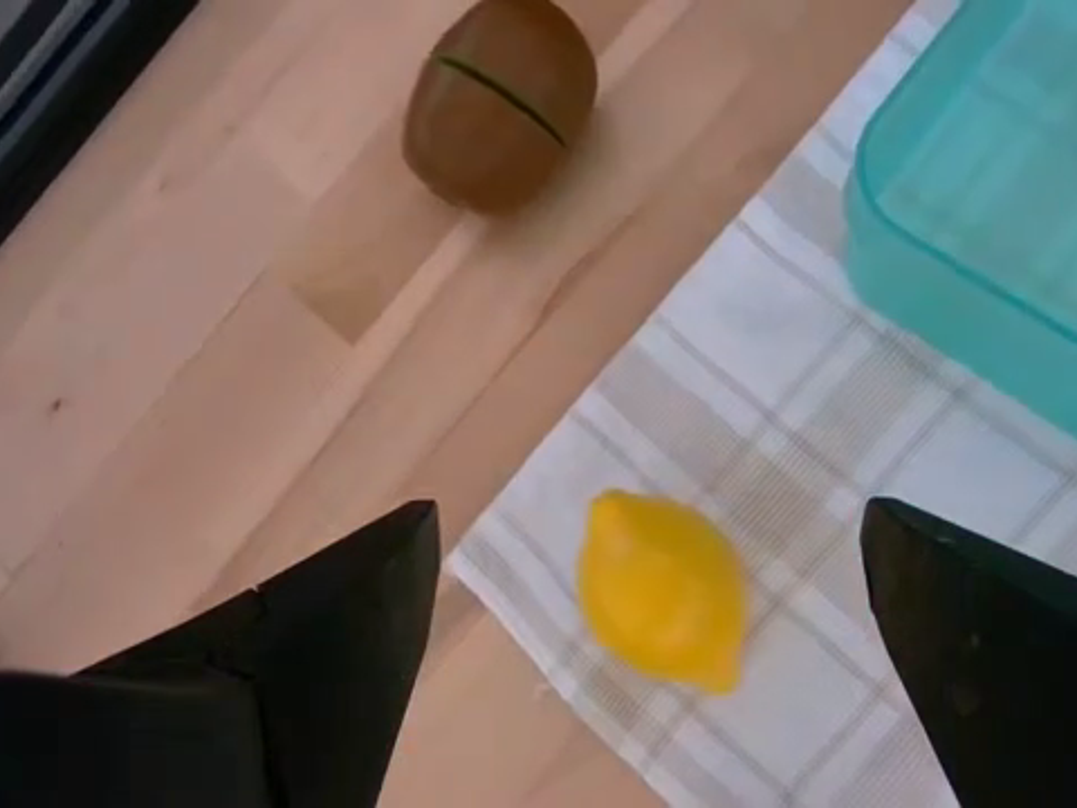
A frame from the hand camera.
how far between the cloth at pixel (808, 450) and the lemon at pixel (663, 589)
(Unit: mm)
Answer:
67
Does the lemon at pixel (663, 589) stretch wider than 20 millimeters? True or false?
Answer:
True.
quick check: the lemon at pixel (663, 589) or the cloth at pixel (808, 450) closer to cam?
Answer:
lemon
